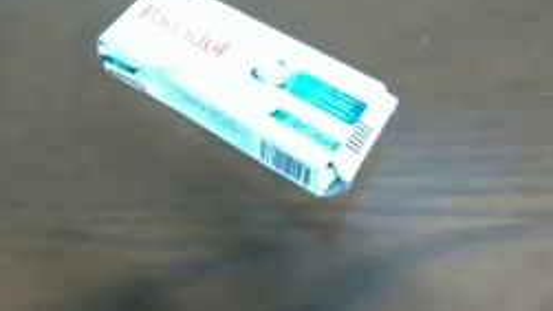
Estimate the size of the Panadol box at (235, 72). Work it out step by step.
Actual size ~ 12.8 cm
Opposite edges: (128, 10), (370, 151)
Apparent size = sqrt((370 - 128)**2 + (151 - 10)**2) = 280 px
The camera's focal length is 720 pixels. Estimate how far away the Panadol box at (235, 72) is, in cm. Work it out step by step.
Depth = focal length * actual size / apparent size = 720 * 12.8 / 280 = 32.9 cm
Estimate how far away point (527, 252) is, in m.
0.286
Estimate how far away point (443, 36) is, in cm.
34.4
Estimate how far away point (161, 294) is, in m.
0.287
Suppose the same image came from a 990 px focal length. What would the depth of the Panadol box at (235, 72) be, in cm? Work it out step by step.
Depth = focal length * actual size / apparent size = 990 * 12.8 / 280 = 45.3 cm
